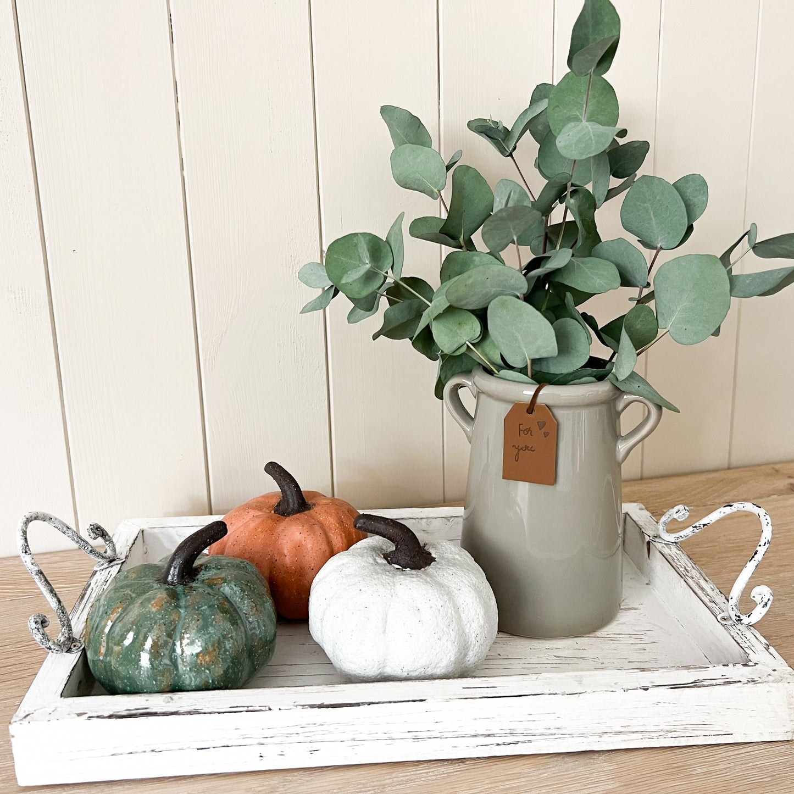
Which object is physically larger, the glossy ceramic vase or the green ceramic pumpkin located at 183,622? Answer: glossy ceramic vase
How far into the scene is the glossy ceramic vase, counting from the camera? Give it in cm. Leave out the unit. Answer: 88.1
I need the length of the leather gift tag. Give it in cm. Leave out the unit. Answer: 5.8
